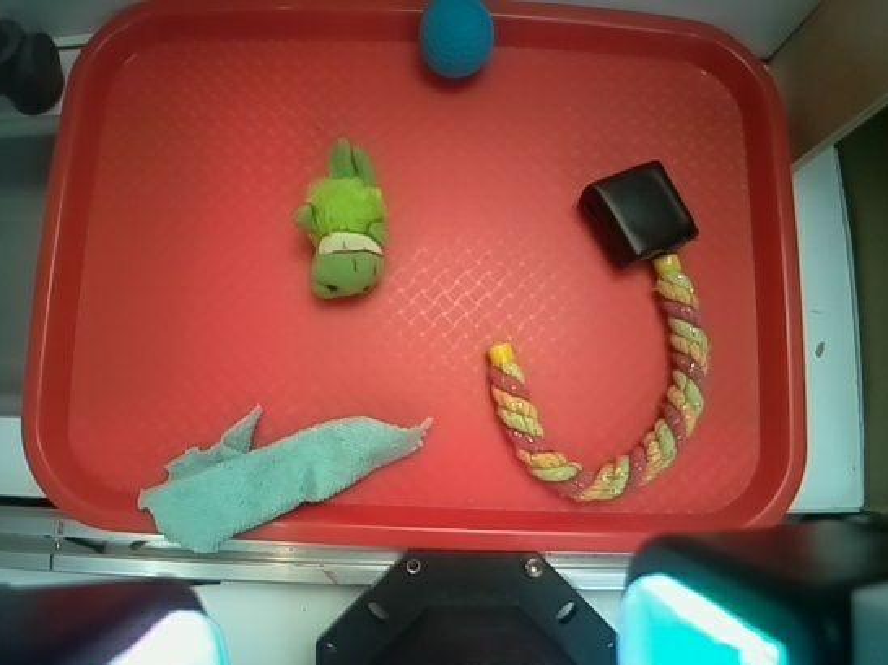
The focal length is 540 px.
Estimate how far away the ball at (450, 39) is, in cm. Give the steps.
True span ≈ 4.0 cm
Edges: (420, 39), (493, 39)
Apparent span = 493 - 420 = 73 px
Depth = focal length * true span / apparent span = 540 * 4.0 / 73 = 29.6 cm
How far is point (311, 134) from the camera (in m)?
0.296
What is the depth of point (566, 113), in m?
0.300
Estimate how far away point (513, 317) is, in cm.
28.9
